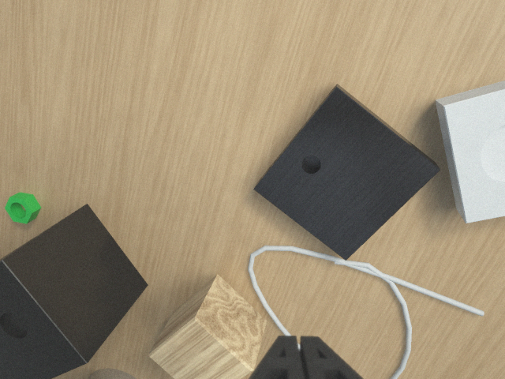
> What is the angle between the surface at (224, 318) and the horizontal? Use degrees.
90 degrees
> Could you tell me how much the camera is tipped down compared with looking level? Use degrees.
66 degrees
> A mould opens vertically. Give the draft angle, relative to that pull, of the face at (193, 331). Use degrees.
90 degrees
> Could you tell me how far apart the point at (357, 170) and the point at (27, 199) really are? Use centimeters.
22.8 centimetres
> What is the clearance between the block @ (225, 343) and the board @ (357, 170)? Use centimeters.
7.3 centimetres
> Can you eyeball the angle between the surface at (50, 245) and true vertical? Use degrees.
0 degrees
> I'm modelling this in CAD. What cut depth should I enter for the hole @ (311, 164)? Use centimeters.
0.9 centimetres
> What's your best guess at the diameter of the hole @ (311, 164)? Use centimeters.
1.1 centimetres
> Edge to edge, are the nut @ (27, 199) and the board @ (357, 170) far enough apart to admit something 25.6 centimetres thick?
no
